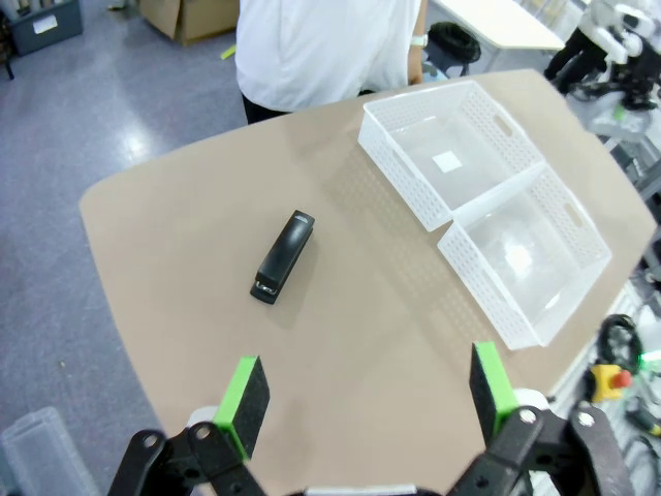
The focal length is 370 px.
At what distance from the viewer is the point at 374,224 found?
53.2cm

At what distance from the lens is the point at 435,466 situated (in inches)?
15.76

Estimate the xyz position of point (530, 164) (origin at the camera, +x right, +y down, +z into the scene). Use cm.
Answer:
(37.2, -16.7, 62.0)

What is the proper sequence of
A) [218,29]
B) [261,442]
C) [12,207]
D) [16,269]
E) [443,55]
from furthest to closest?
[218,29] → [443,55] → [12,207] → [16,269] → [261,442]

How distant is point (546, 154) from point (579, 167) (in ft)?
0.394

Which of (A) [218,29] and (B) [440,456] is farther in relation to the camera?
(A) [218,29]

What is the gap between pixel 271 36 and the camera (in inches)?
23.32

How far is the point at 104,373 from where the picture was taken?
1090 millimetres

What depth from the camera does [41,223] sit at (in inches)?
49.57

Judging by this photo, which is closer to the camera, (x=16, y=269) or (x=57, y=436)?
(x=57, y=436)

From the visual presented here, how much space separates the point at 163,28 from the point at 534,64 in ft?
9.972

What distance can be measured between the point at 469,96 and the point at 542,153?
0.227 m

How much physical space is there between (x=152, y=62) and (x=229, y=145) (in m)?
1.821

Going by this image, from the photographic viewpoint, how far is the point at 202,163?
507 millimetres

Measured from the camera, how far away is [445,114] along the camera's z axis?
67.8 centimetres

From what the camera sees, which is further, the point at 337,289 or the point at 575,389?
the point at 575,389

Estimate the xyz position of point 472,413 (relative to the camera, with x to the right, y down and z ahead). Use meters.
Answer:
(0.187, 0.211, 0.441)

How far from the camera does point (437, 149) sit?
0.634 metres

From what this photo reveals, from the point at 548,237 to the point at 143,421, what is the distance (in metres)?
1.269

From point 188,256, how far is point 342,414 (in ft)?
0.877

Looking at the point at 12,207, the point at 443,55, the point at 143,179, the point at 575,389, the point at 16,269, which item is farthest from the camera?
the point at 443,55

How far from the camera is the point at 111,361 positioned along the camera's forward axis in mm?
1118

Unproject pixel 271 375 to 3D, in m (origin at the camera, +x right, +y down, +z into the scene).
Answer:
(-0.069, 0.139, 0.409)
